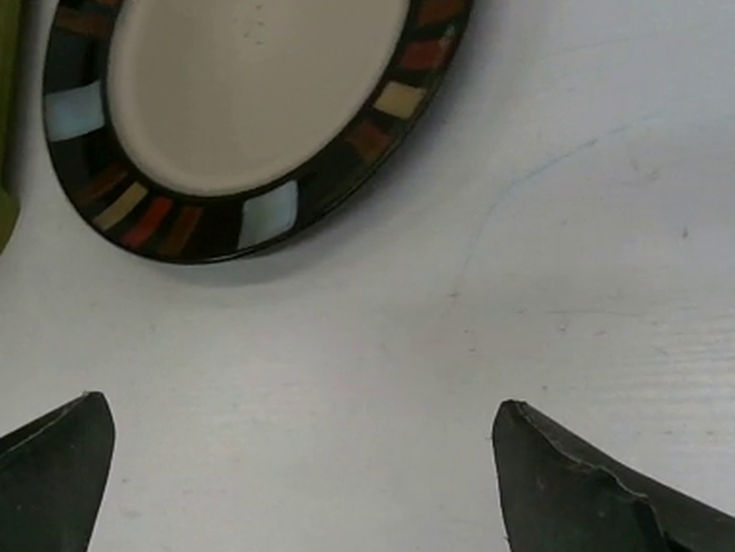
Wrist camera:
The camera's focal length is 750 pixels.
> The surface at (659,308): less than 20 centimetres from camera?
No
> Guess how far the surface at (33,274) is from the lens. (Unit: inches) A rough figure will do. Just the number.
15
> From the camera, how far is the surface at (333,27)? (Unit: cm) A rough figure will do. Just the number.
31
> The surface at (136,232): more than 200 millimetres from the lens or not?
Yes
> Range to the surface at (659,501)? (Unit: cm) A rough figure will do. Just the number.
9
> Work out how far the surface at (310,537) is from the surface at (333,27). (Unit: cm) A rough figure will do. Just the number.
20
